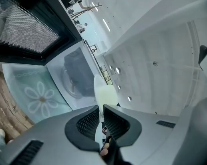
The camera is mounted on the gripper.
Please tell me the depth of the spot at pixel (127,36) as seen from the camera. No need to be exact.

about 147 cm

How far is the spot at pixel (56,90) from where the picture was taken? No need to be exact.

about 28 cm

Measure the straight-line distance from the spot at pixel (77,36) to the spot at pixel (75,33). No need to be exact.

about 2 cm

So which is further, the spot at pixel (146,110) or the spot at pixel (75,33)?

the spot at pixel (146,110)

